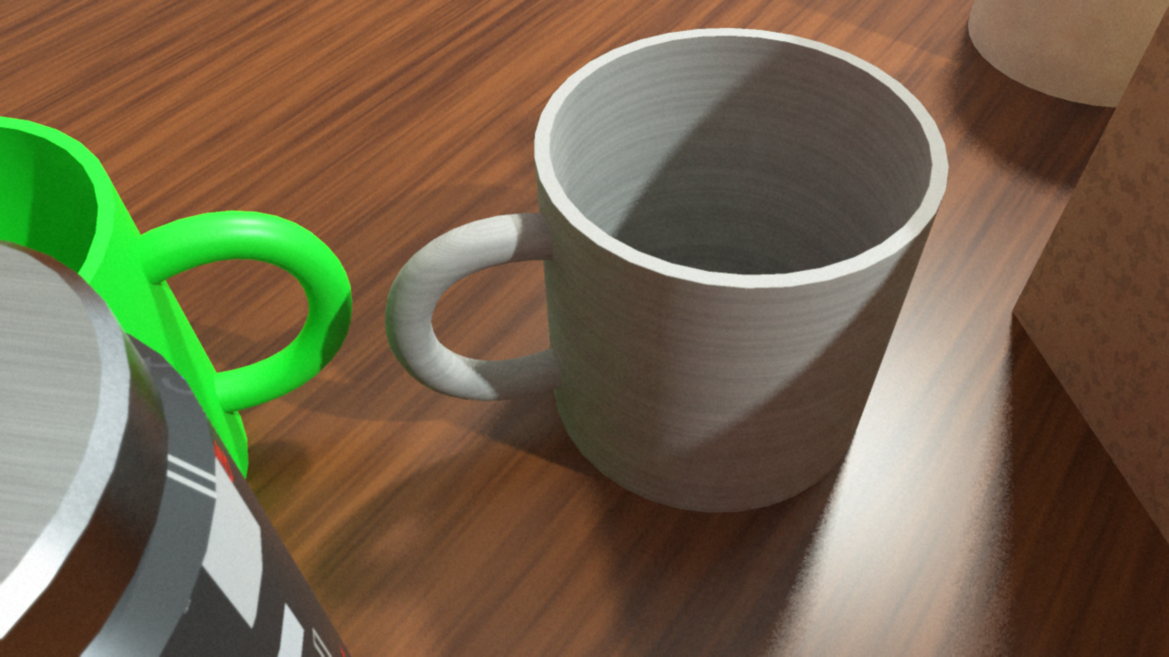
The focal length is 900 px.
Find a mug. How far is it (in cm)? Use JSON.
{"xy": [708, 197], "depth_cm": 24.4}
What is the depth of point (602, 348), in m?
0.18
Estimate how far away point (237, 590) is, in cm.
11.1
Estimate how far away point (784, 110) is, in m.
0.22
